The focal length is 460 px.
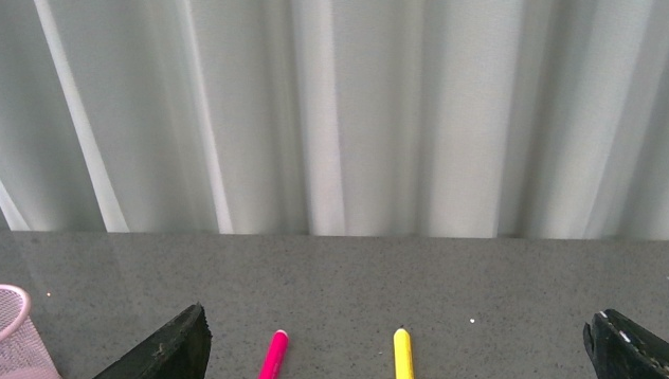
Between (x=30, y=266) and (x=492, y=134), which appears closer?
(x=492, y=134)

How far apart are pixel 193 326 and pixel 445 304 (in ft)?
1.483

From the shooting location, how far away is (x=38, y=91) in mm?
632

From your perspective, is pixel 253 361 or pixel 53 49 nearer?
pixel 253 361

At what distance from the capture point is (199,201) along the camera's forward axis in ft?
2.268

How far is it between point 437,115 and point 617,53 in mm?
205

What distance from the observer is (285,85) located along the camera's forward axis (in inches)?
23.54

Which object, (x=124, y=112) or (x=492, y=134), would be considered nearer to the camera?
(x=492, y=134)

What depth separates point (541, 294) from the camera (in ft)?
1.681

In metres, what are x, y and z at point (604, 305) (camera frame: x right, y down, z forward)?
(0.297, 0.127, 0.489)

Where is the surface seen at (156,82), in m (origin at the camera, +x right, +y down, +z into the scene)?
(-0.229, -0.138, 0.618)

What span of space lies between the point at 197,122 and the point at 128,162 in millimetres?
127

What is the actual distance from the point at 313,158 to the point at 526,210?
0.311 m

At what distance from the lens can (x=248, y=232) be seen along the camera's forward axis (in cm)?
66.8

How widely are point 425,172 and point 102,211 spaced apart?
45.4cm

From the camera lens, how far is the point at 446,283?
541 mm

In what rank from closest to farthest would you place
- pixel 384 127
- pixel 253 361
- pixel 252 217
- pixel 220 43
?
pixel 253 361 → pixel 220 43 → pixel 384 127 → pixel 252 217

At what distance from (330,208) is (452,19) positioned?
273 millimetres

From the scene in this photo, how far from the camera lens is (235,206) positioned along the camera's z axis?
0.638 metres

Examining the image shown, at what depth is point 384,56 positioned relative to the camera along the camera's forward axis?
1.765ft

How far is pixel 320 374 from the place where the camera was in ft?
1.389

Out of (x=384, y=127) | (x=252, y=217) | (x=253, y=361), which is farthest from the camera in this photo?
(x=252, y=217)

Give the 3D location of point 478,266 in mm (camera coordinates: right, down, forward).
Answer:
(181, 96, 568)
